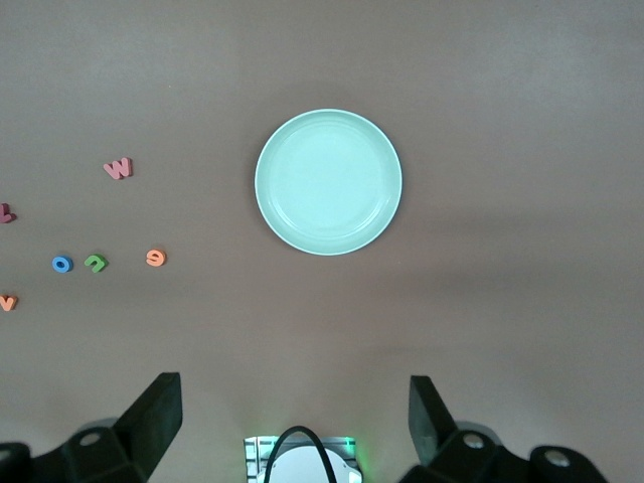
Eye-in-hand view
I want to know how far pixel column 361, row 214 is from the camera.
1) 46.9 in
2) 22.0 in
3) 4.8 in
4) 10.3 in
2
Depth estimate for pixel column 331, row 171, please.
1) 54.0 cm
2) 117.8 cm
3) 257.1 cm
1
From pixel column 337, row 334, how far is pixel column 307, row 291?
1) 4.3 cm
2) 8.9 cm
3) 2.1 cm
2
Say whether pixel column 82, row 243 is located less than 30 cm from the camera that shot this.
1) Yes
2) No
2
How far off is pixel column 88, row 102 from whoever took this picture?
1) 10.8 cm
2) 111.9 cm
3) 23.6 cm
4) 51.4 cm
4
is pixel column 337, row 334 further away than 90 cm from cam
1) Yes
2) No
2
